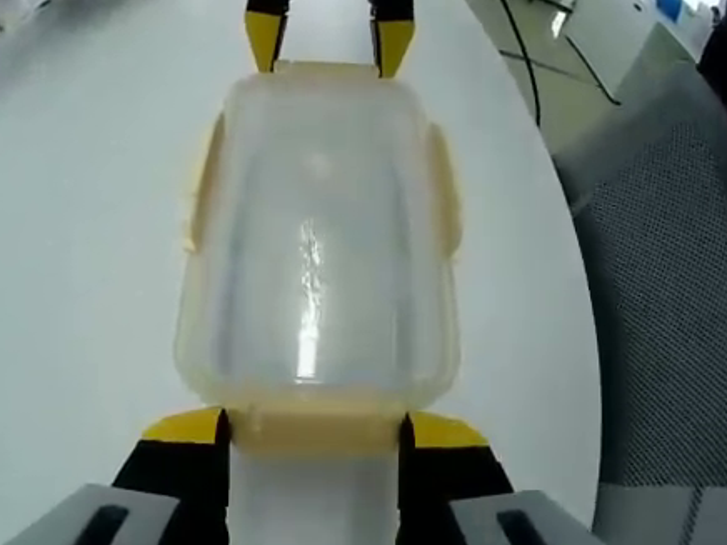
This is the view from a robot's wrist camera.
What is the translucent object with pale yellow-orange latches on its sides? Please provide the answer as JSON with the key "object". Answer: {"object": "plastic container"}
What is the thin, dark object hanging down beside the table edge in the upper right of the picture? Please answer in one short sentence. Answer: It is a cable.
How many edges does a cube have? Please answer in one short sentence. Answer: A cube has twelve edges.
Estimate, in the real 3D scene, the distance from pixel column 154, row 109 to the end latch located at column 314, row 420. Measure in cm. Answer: 28.3 cm
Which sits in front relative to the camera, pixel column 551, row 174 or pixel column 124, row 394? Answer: pixel column 124, row 394
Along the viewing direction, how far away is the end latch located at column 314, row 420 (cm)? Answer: 10.9 cm
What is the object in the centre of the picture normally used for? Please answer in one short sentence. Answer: It is normally used for storing food or other small items.
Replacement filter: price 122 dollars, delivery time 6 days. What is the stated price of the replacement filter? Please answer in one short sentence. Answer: The stated price of the replacement filter is 122 dollars.
